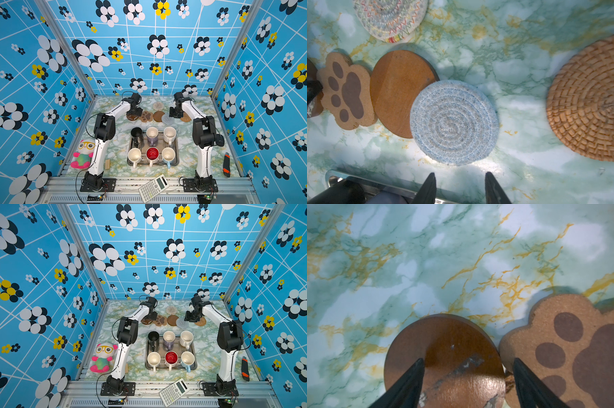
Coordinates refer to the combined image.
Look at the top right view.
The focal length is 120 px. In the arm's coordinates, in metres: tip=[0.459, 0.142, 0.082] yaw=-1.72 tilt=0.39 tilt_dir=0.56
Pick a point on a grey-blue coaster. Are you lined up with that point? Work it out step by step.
Grey-blue coaster: at (453, 123)
Spot straight below the gripper: (470, 144)
Error right in the picture ≈ -0.020 m
Error up in the picture ≈ 0.024 m
Picture right, in the arm's axes = (cos(yaw), sin(yaw)) = (cos(-1.72), sin(-1.72)) = (-0.149, -0.989)
Picture up, in the arm's axes = (-sin(yaw), cos(yaw)) = (0.989, -0.149)
Move = error right × picture right + error up × picture up = -0.020 × (-0.149, -0.989) + 0.024 × (0.989, -0.149) = (0.027, 0.016) m
Target = tip + move = (0.459, 0.142) + (0.027, 0.016) = (0.486, 0.158) m
Distance to move = √(0.027² + 0.016²) = 0.031 m
Lined up (within 0.02 m)? 0.031 ≥ 0.02, so no
